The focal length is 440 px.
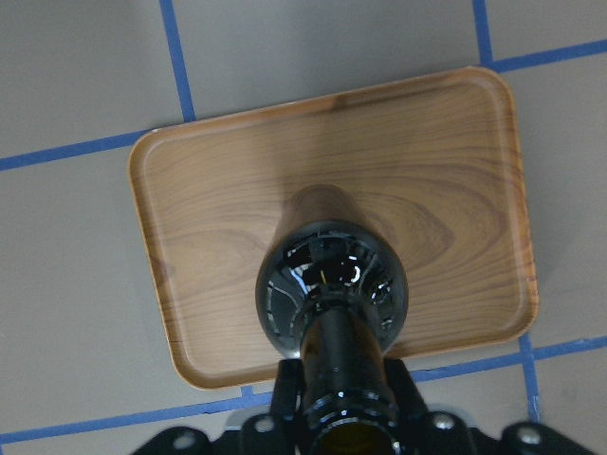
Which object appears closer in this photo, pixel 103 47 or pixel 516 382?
pixel 103 47

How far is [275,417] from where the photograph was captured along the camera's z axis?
119mm

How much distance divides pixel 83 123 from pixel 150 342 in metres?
0.195

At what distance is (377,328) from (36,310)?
340mm

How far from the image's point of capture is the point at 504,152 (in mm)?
353

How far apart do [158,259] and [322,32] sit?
0.231 metres

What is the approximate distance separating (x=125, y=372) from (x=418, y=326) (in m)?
0.261

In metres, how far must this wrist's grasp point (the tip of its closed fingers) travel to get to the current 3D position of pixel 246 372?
0.244

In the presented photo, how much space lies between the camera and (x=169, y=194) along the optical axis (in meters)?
0.368

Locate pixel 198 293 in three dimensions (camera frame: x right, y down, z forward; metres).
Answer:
(-0.094, 0.057, 0.377)

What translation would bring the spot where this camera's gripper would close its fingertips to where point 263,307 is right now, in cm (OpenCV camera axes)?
(-3.2, -2.2, 3.9)

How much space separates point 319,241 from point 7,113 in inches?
12.79

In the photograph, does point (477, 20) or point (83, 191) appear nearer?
point (477, 20)

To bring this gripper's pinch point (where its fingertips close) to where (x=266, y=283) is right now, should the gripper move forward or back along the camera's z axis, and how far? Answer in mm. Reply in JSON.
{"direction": "forward", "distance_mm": 37}

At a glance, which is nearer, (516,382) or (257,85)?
(257,85)

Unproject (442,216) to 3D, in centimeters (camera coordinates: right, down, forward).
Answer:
(11.1, -0.8, 36.1)

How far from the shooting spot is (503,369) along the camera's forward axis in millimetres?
380

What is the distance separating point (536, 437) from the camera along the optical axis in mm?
104

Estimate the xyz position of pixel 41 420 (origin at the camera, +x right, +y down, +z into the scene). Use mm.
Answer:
(-244, 177, 399)

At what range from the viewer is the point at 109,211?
1.224 ft

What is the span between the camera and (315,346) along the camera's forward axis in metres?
0.150

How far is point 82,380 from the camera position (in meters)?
0.393

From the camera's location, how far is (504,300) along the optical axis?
0.368 metres

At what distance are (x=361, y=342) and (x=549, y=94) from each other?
0.307 m

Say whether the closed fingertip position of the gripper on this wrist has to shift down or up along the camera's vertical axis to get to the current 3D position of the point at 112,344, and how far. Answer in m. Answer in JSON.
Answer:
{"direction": "down", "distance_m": 0.046}
